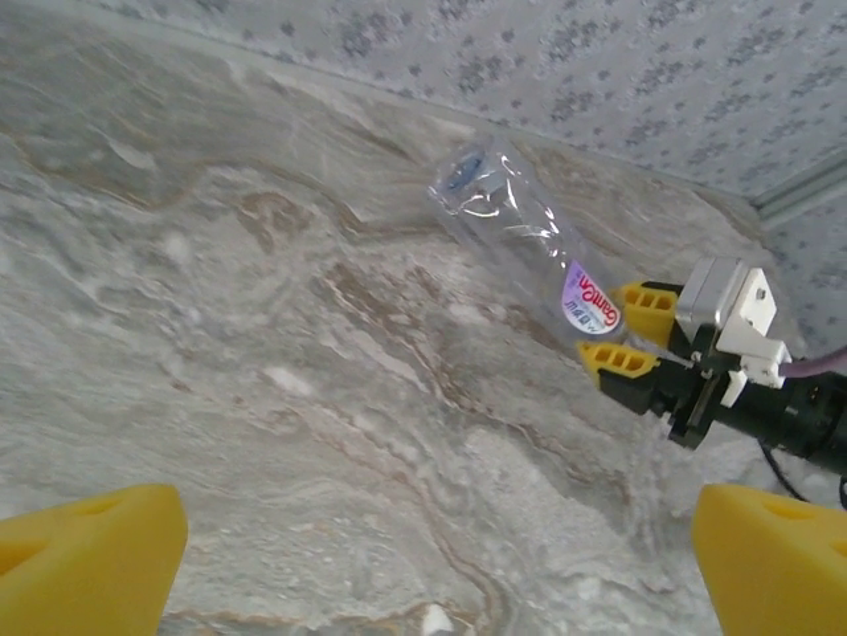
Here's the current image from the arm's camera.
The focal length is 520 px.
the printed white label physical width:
27 millimeters
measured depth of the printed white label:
328 millimeters
